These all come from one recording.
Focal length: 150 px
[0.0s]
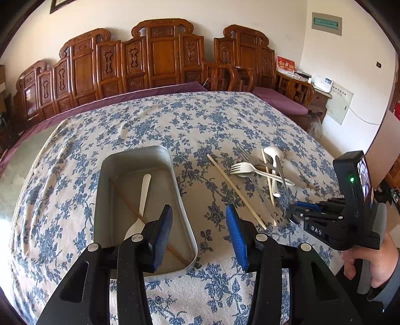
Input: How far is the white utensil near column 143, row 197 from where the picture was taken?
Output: About 24.3 centimeters
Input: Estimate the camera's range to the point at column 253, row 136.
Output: About 40.9 centimeters
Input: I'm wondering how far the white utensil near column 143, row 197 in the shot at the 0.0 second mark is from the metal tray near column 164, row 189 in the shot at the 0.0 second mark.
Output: About 3.8 centimeters
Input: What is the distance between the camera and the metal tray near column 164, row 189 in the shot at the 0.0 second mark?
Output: About 26.3 centimeters
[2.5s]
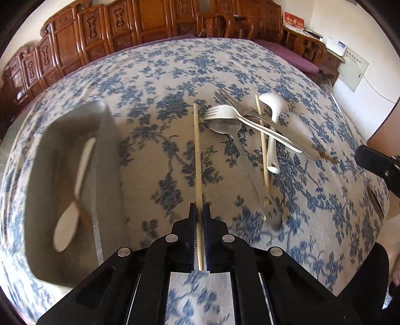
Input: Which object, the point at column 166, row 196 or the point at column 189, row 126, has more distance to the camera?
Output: The point at column 189, row 126
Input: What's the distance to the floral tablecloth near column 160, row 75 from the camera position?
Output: About 26.8 centimeters
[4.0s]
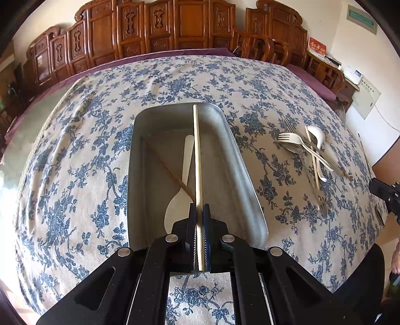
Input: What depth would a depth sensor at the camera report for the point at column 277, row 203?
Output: About 19.3 centimeters
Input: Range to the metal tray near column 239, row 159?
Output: About 16.2 centimeters
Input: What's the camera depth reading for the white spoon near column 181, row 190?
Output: About 19.0 centimeters
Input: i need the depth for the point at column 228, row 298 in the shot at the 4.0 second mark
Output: About 12.6 centimeters
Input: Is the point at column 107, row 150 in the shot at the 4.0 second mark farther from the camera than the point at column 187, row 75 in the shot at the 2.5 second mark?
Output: Nope
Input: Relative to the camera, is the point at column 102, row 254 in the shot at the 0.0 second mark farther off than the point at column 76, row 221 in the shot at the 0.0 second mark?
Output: Nope
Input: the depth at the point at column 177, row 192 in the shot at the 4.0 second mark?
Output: About 19.3 centimeters
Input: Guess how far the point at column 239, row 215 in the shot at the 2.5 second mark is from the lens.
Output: About 14.2 centimeters
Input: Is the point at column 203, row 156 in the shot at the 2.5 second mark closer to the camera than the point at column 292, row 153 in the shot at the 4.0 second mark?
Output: Yep
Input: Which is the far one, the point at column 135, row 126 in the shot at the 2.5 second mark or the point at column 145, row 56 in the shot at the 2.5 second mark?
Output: The point at column 145, row 56 in the shot at the 2.5 second mark
